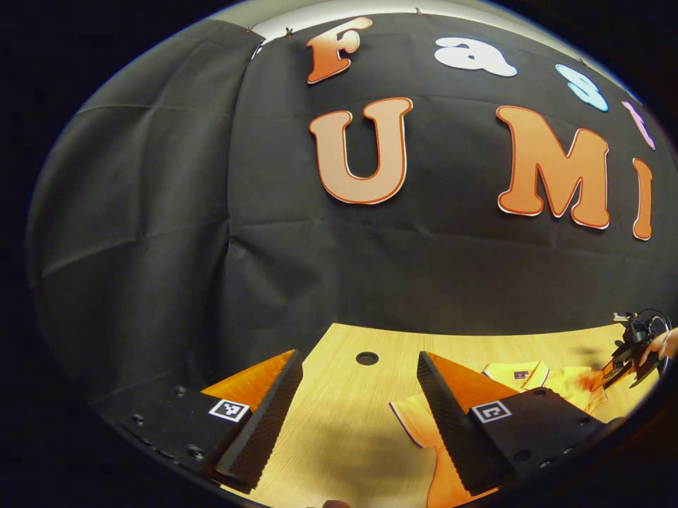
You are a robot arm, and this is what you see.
What's farther from the viewpoint: the spot at pixel 465,212 or the spot at pixel 405,312? Answer in a sentence.
Of the pair the spot at pixel 465,212 and the spot at pixel 405,312, the one farther out is the spot at pixel 405,312.
what is distance of the spot at pixel 182,328 to the camera
Answer in a sentence.
By my estimate, the spot at pixel 182,328 is 48.9 cm from the camera.
Distance of the spot at pixel 271,185 from the lens? Answer in a sentence.
The scene depth at the spot at pixel 271,185 is 63.2 cm.
How far off is the spot at pixel 220,183 from whoever took this picture? Answer in a sentence.
By my estimate, the spot at pixel 220,183 is 60.7 cm from the camera.
Which one is farther, camera-wise: the spot at pixel 358,274 or the spot at pixel 390,222? Answer in a sentence.
Given the spot at pixel 358,274 and the spot at pixel 390,222, the farther one from the lens is the spot at pixel 358,274.
Estimate the distance that separates the spot at pixel 465,212 and the spot at pixel 358,274. Answer in a sentence.
The direct distance between the spot at pixel 465,212 and the spot at pixel 358,274 works out to 35.6 cm.
What is the true 3D distance from the spot at pixel 405,312 to the spot at pixel 220,183? Answer in a sentence.
The 3D distance between the spot at pixel 405,312 and the spot at pixel 220,183 comes to 72.8 cm.
